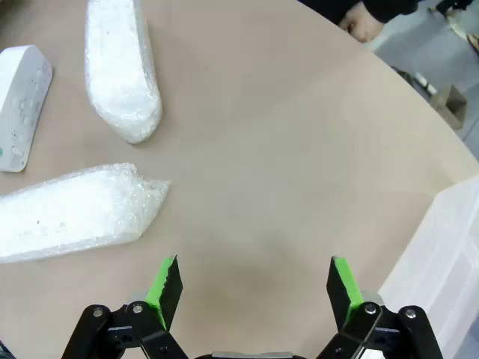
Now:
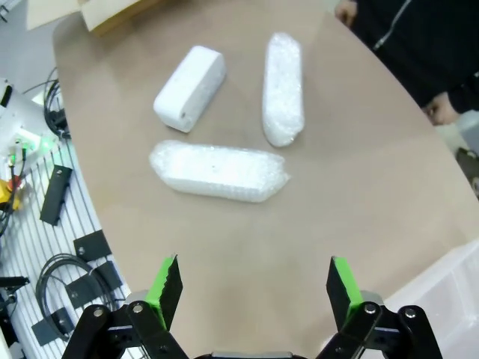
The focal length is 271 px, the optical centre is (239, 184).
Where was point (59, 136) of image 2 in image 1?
out of view
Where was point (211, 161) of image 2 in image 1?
[33, 213]
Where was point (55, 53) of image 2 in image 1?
out of view
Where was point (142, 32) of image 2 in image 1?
out of view
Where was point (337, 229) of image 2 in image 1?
[269, 233]
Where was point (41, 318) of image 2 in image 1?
out of view
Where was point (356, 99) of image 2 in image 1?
[240, 37]
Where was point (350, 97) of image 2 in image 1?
[230, 36]
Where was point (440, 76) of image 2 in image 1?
out of view
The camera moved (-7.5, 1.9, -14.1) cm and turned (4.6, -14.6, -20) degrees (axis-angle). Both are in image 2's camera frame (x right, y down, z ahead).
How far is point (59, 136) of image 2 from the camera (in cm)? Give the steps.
Match in image 1: out of view, so can't triangulate
Estimated depth ≈ 61.0 cm
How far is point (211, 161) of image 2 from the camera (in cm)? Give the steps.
Match in image 1: (33, 213)
Lens distortion: too large to triangulate
Estimated depth ≈ 33.6 cm
